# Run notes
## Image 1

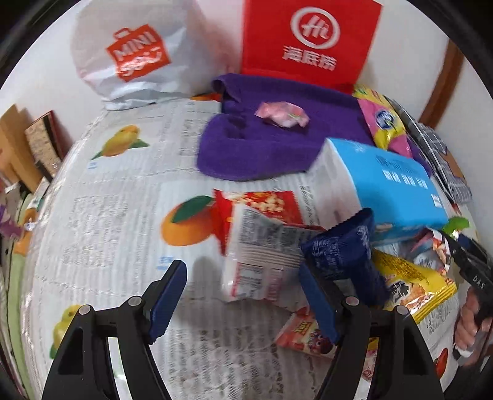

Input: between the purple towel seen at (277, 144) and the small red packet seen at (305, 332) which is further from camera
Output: Looks like the purple towel.
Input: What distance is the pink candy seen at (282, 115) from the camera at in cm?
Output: About 20.8 cm.
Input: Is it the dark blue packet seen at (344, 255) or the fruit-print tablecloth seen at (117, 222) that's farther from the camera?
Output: My answer is the fruit-print tablecloth.
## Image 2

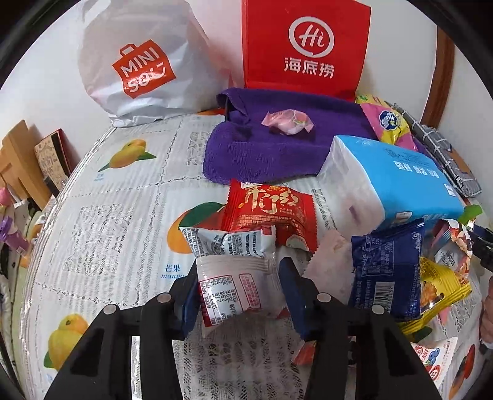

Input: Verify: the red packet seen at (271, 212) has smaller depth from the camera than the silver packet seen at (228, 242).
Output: No.
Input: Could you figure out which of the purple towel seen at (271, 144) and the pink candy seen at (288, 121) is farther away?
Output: My answer is the pink candy.
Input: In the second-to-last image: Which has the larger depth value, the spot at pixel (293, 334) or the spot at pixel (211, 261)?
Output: The spot at pixel (211, 261) is further away.
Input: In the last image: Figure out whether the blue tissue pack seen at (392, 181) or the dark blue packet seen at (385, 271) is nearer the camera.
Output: Going with the dark blue packet.
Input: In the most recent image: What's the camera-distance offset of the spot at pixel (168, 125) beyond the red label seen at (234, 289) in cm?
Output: Approximately 17.4 cm.
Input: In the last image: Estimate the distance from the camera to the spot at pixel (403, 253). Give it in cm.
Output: Roughly 7.2 cm from the viewpoint.
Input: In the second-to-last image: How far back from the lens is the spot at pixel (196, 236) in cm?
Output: Depth: 14.7 cm.
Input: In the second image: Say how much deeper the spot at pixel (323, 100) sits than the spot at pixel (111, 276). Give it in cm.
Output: The spot at pixel (323, 100) is farther by 17.4 cm.
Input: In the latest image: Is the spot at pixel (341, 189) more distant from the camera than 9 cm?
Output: Yes.
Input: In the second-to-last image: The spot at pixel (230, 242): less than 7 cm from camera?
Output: No.
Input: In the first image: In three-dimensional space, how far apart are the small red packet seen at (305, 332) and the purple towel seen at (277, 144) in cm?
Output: About 15.0 cm apart.
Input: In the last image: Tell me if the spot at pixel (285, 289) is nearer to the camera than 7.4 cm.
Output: No.
